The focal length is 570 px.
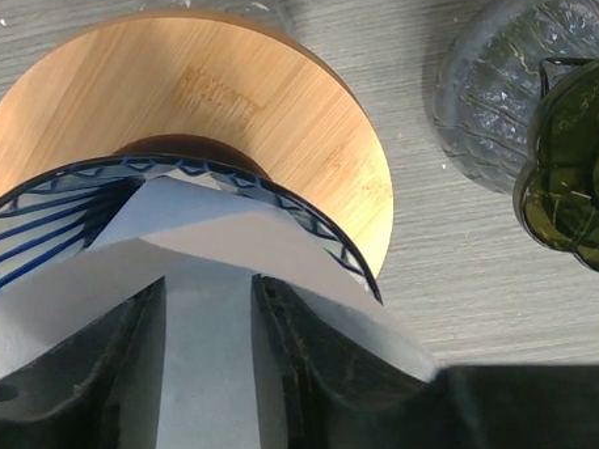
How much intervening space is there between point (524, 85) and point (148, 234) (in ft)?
0.60

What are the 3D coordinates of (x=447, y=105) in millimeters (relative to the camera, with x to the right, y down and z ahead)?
(68, -56, 274)

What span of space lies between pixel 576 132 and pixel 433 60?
0.10 metres

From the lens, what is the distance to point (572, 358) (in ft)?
1.35

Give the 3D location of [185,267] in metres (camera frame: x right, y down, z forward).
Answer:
(-0.027, 0.010, 0.132)

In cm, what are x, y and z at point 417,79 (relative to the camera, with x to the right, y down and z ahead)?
(5.8, -7.4, 29.5)

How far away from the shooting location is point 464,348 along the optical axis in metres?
0.40

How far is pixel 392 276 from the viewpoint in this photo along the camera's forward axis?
0.36m

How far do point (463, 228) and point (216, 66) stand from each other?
24.4 centimetres

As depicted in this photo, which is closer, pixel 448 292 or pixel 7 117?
pixel 7 117

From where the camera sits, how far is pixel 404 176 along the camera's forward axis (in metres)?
0.32

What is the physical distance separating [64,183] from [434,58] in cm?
22.0

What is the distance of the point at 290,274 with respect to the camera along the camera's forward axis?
0.13 meters

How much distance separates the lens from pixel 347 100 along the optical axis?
144mm

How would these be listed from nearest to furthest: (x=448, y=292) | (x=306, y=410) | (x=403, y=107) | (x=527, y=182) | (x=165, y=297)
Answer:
1. (x=306, y=410)
2. (x=165, y=297)
3. (x=527, y=182)
4. (x=403, y=107)
5. (x=448, y=292)

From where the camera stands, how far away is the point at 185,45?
0.13m

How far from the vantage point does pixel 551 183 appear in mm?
215

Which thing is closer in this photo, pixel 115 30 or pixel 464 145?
pixel 115 30

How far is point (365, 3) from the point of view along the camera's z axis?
10.72 inches

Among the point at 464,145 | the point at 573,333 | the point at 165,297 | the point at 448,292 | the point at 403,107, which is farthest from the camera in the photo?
the point at 573,333

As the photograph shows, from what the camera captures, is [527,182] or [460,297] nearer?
[527,182]
